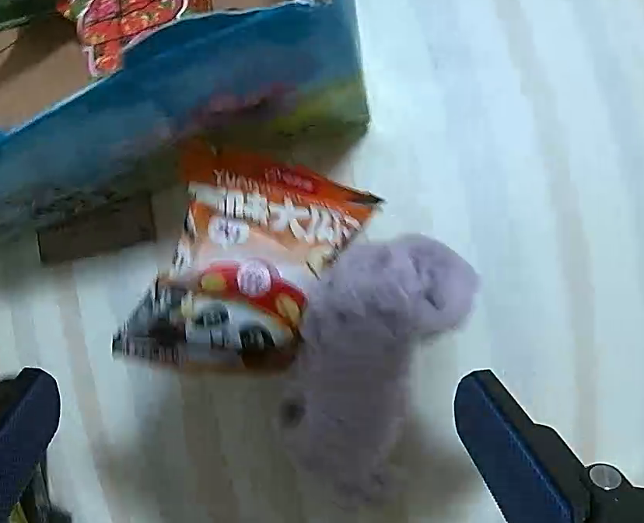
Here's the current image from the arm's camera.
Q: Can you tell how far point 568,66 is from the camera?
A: Its depth is about 7.0 inches.
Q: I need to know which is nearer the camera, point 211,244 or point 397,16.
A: The nearer one is point 211,244.
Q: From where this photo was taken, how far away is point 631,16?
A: Maybe 6.7 inches.
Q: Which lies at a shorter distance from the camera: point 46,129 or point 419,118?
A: Point 46,129 sits closer.
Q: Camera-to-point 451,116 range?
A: I'd say 7.4 inches.
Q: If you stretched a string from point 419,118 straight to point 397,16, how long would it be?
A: Just about 1.9 inches.
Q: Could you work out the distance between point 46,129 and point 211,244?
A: The distance is about 2.7 inches.
